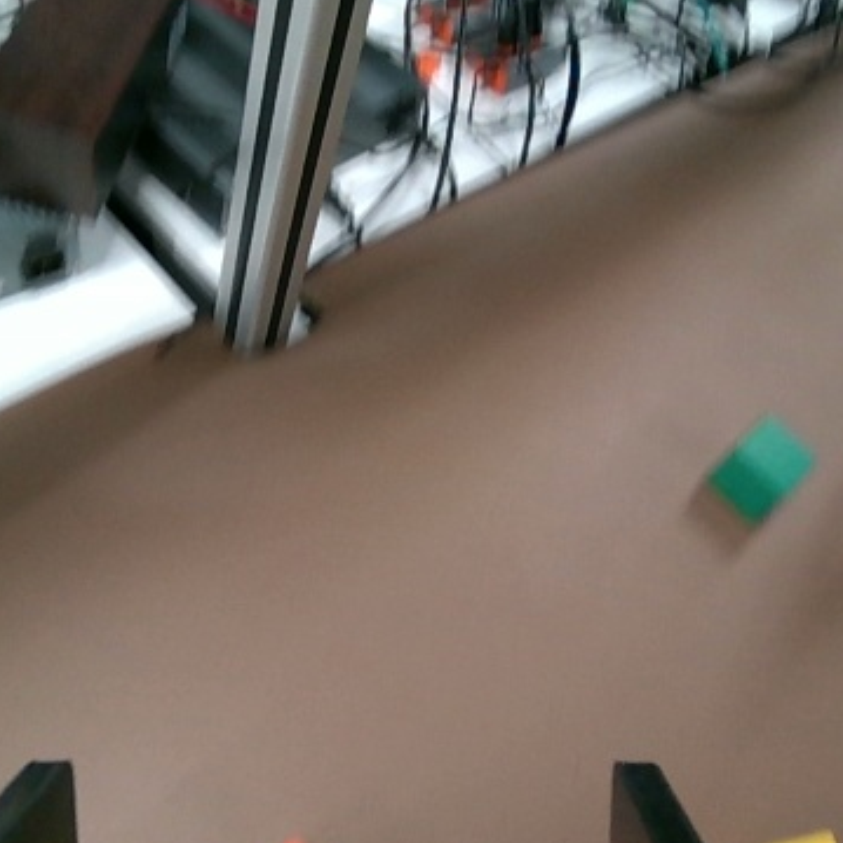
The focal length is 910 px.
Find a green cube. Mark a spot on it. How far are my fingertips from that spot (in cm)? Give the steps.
Where the fingertips would meet: at (347, 781), depth: about 16.4 cm
Green cube: at (769, 461), depth: about 65.8 cm
Ahead = object depth - fingertip depth = 65.8 - 16.4 = 49.4 cm
Right of the fingertips: about 27.4 cm
Down from the fingertips: about -4.5 cm
Straight-line distance = sqrt(ahead^2 + right^2 + down^2) = sqrt(49.4^2 + 27.4^2 + (-4.5)^2) = 56.7 cm
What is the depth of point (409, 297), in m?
0.712
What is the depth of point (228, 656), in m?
0.528
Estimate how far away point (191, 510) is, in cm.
56.9
